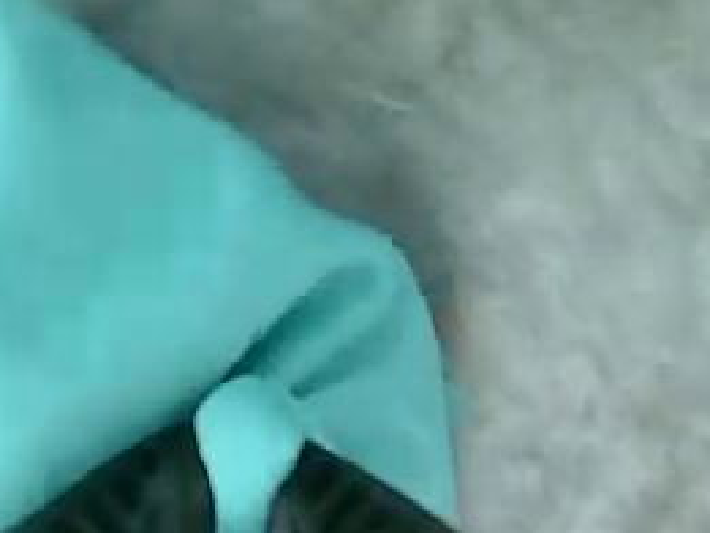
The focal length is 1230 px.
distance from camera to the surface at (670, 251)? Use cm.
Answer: 16.2 cm
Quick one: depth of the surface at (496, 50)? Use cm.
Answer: 15.4 cm
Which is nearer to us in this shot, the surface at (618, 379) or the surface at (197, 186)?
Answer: the surface at (197, 186)
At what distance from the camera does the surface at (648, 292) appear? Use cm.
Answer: 16.4 cm
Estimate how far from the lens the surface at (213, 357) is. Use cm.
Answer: 12.8 cm
